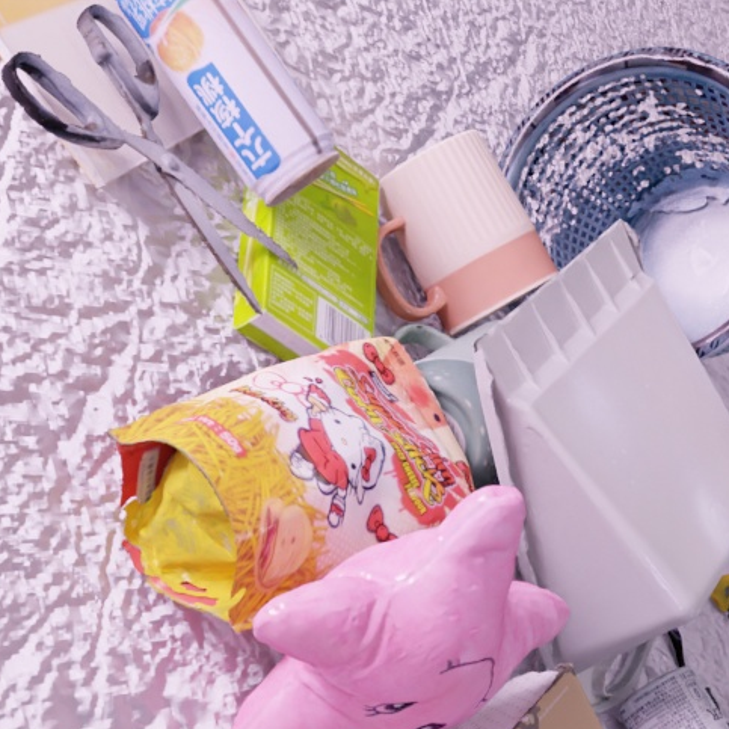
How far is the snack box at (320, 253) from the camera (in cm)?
79.6
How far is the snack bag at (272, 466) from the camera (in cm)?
68.4
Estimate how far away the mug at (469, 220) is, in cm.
88.1
